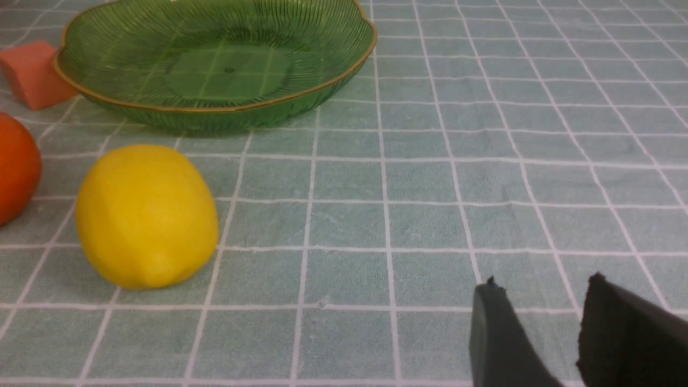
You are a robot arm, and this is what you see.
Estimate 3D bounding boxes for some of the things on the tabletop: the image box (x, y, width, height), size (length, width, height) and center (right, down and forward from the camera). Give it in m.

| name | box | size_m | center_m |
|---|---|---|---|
| yellow lemon | [75, 145, 144, 145] | [0.064, 0.058, 0.059] | [-0.097, 0.018, 0.254] |

